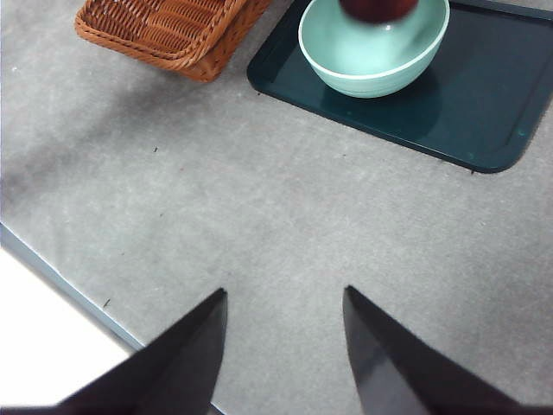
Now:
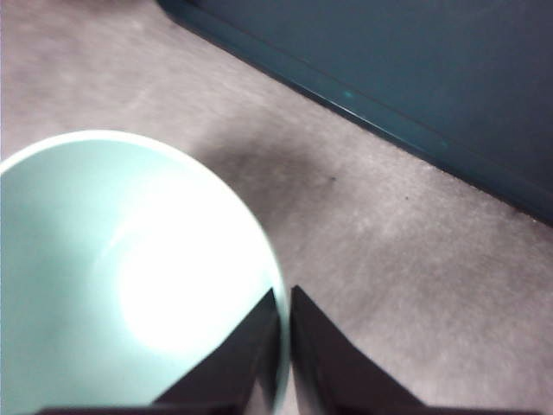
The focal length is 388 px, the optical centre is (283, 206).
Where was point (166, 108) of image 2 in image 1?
[254, 131]
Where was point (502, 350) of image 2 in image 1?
[439, 228]
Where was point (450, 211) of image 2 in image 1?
[407, 164]
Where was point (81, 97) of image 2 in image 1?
[209, 130]
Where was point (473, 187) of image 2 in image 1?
[418, 151]
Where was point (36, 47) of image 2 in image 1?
[185, 108]
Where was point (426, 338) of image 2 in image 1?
[397, 226]
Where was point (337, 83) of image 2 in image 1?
[344, 109]
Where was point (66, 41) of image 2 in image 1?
[201, 105]
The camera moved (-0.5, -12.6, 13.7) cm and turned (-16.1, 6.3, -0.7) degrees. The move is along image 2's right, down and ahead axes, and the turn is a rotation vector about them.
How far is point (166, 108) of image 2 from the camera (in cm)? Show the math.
Same point in image 1: (254, 131)
Lens distortion: small
With the camera's turn undone = (254, 131) rotated by (16.1, -6.3, 0.7) degrees = (207, 5)
Disparity in y = 5 - 108 = -103 px
Pixels from centre = 5 - 206 = -201 px
Depth = (focal length * move down - pixels from centre * move ahead) / disparity = (388 * (-12.6) - (-201) * 13.7) / (-103) = (-4888.8 - (-2753.7)) / (-103) = -2135.1 / (-103) = 20.7 cm
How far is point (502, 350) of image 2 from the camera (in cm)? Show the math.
Same point in image 1: (439, 228)
Lens distortion: small
With the camera's turn undone = (439, 228) rotated by (16.1, -6.3, 0.7) degrees = (394, 120)
Disparity in y = 120 - 350 = -230 px
Pixels from centre = 120 - 206 = -86 px
Depth = (focal length * move down - pixels from centre * move ahead) / disparity = (388 * (-12.6) - (-86) * 13.7) / (-230) = (-4888.8 - (-1178.2)) / (-230) = -3710.6 / (-230) = 16.1 cm
